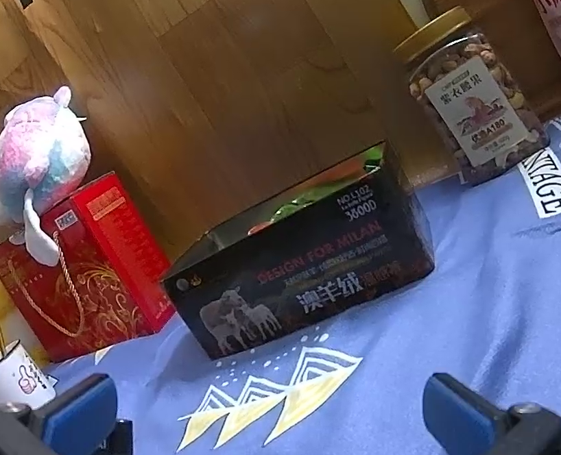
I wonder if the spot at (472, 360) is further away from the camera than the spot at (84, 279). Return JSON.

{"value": false}

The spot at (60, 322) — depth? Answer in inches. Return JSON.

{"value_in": 24.1}

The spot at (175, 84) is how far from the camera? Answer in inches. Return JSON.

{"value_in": 22.9}

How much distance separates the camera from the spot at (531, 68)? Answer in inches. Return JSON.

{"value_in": 18.3}

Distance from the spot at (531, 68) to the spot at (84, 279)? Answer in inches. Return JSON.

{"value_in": 21.7}

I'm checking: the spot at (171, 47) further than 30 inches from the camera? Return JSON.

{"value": false}

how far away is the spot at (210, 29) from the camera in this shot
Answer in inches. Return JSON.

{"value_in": 21.3}

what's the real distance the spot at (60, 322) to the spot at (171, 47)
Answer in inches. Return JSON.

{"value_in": 14.6}

